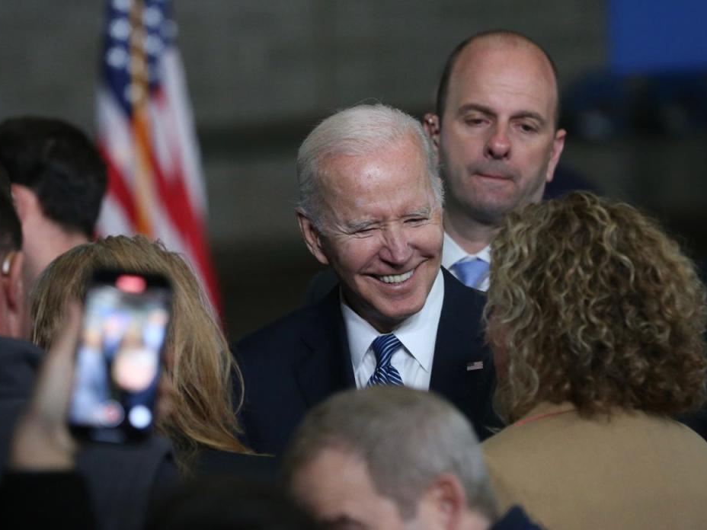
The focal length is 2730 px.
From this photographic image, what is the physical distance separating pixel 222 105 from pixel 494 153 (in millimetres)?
17285

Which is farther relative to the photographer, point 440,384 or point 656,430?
point 440,384

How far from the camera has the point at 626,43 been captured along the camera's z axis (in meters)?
9.09

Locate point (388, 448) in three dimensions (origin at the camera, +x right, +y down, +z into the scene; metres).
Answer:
(0.05, 0.25, 3.69)

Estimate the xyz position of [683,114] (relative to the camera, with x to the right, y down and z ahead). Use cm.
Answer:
(347, -158, 2865)

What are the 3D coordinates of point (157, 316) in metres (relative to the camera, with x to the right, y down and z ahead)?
(-0.24, 0.06, 3.37)

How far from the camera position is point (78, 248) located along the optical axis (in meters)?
5.31

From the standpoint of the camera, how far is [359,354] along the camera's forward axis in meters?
6.24

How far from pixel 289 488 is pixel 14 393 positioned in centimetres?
68

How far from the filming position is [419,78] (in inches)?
1006

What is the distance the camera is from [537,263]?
16.0ft

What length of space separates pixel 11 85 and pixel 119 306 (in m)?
19.5

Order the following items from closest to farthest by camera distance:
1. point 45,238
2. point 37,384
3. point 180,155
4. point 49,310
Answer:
point 37,384
point 49,310
point 45,238
point 180,155

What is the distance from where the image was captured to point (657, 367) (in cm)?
476

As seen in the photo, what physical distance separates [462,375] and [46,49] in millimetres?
17194

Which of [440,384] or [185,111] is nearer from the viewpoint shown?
[440,384]

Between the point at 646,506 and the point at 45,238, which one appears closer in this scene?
the point at 646,506

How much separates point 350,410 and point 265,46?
21120 mm

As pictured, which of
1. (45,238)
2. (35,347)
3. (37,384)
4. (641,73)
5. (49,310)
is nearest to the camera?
(37,384)

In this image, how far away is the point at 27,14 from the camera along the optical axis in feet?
74.8

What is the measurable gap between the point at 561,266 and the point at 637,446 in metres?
0.36

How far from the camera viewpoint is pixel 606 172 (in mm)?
27827

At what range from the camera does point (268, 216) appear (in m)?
26.0
